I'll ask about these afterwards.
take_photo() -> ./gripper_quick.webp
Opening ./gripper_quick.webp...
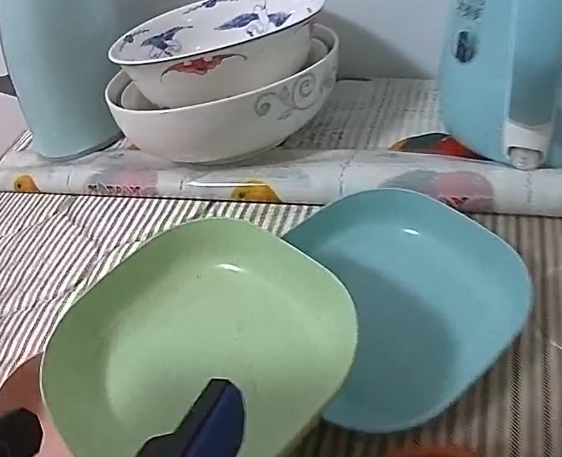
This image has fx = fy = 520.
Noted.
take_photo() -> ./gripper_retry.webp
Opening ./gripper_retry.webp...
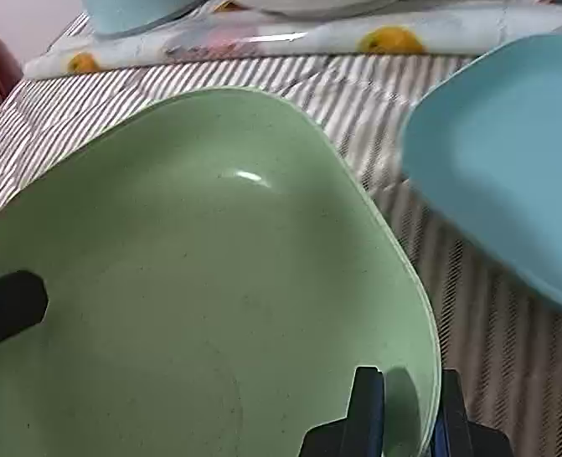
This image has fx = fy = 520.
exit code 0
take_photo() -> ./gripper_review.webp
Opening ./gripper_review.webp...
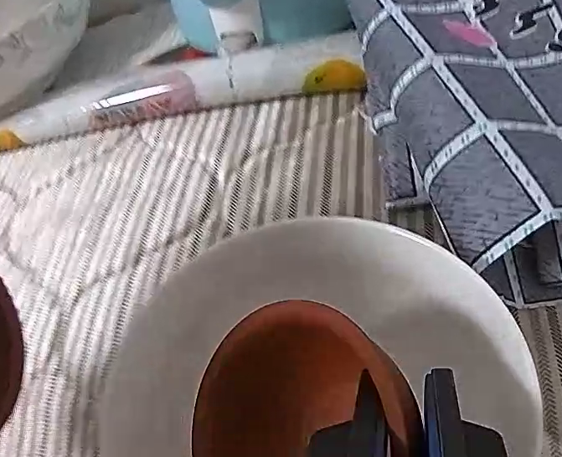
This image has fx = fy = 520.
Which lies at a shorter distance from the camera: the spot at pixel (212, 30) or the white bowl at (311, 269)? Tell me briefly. The white bowl at (311, 269), I think.
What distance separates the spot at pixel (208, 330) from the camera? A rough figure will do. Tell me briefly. Maybe 163 millimetres.
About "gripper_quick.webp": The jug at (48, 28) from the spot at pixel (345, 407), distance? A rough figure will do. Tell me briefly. Just about 401 millimetres.
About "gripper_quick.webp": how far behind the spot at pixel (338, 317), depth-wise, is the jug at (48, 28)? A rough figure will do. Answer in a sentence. I'd say 190 millimetres.
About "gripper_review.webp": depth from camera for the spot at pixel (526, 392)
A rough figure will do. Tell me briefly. Around 114 millimetres.
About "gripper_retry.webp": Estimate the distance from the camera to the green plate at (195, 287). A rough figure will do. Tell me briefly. 158 millimetres.
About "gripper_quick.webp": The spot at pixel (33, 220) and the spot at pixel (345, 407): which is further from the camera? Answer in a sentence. The spot at pixel (33, 220) lies farther out.
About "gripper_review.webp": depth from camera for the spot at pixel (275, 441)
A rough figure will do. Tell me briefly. 125 millimetres from the camera.
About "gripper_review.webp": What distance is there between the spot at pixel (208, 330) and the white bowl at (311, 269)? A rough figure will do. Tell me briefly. Roughly 39 millimetres in a straight line.
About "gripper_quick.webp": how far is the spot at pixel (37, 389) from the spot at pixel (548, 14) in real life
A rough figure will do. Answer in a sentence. That's roughly 353 millimetres.
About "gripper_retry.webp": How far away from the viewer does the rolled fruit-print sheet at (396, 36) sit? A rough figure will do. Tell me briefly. Depth: 272 millimetres.
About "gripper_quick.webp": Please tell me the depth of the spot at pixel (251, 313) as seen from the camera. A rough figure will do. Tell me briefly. Somewhere near 255 millimetres.
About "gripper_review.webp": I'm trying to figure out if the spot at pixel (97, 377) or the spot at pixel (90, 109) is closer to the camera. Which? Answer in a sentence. That's the spot at pixel (97, 377).
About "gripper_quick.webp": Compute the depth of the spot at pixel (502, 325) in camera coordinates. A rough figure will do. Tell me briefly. 241 millimetres, roughly.
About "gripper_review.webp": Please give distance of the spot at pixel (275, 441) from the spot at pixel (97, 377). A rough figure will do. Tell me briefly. 126 millimetres
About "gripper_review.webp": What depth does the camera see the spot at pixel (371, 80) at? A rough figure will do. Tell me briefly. About 241 millimetres.
